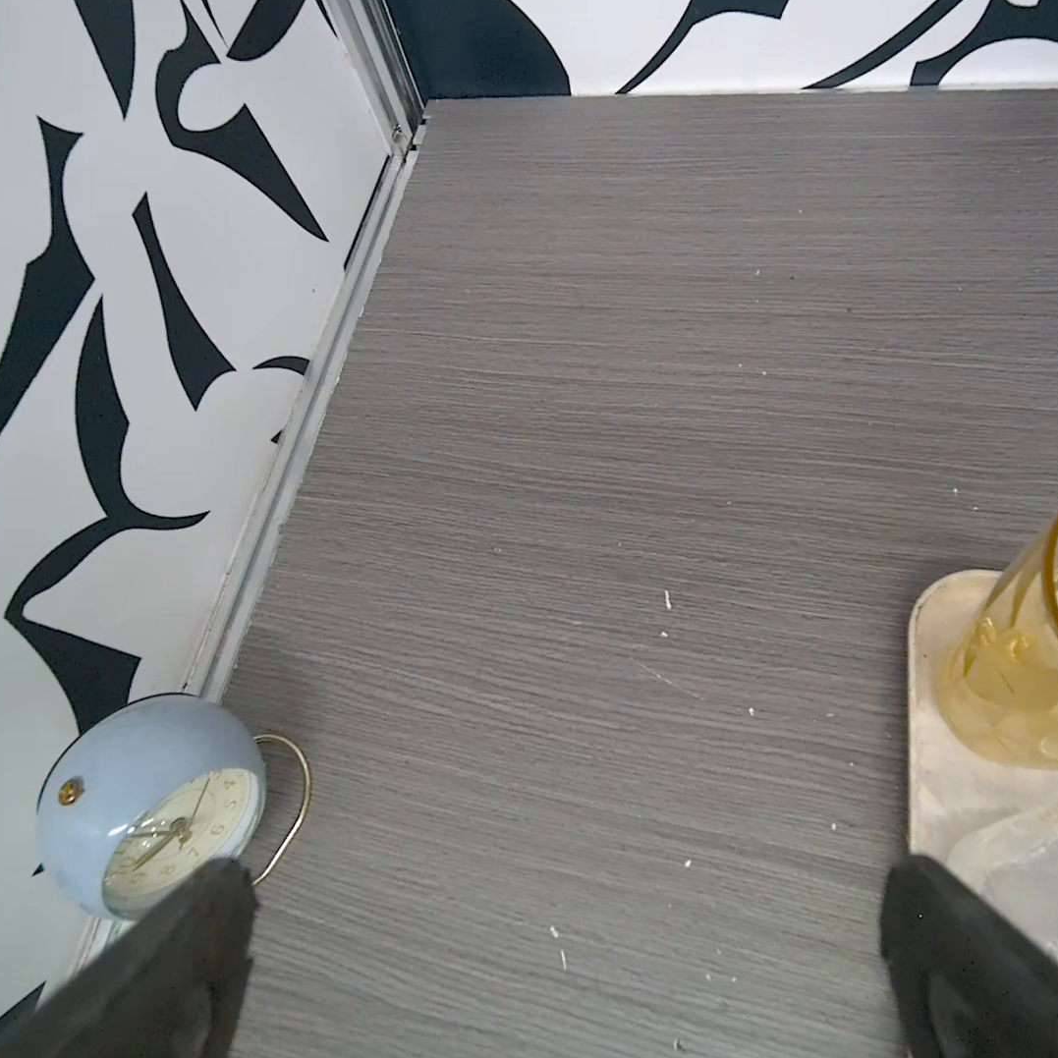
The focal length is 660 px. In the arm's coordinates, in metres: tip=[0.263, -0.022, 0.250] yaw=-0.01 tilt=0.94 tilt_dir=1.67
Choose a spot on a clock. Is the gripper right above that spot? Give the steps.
Clock: pixel (155, 787)
Where the gripper would land: (637, 886)
Error right in the picture ~ -0.190 m
Error up in the picture ~ 0.035 m
Picture right, in the arm's axes = (cos(yaw), sin(yaw)) = (cos(-0.01), sin(-0.01)) = (1.000, -0.010)
Picture up, in the arm's axes = (-sin(yaw), cos(yaw)) = (0.010, 1.000)
Move = error right * picture right + error up * picture up = -0.190 * (1.000, -0.010) + 0.035 * (0.010, 1.000) = (-0.190, 0.037) m
Goal = tip + move = (0.263, -0.022) + (-0.190, 0.037) = (0.073, 0.015) m
Distance to move = sqrt((-0.190)**2 + 0.037**2) = 0.194 m
Lined up (within 0.02 m)? 0.194 >= 0.02, so no
